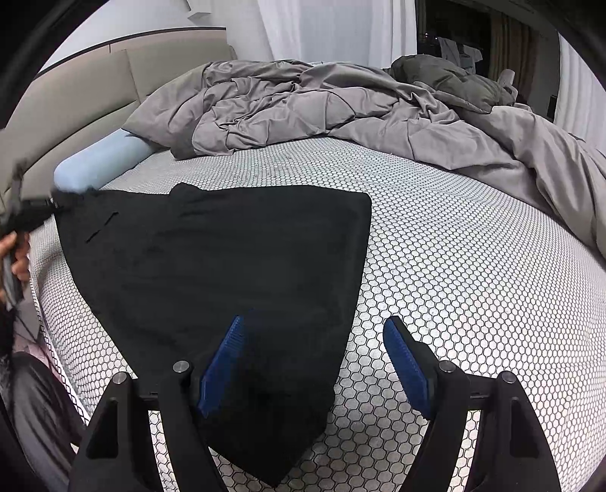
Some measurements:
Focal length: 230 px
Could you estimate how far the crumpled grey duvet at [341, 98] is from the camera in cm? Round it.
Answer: Roughly 54 centimetres.
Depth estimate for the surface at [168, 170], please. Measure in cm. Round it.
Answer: Roughly 54 centimetres.
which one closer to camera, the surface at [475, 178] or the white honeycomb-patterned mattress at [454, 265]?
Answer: The white honeycomb-patterned mattress at [454, 265].
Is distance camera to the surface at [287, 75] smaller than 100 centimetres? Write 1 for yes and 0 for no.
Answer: 1
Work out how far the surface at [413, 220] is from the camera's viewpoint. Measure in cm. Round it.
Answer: Roughly 31 centimetres.
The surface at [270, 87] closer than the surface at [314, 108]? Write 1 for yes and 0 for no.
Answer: 0
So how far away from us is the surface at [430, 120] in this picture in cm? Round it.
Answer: Roughly 48 centimetres.
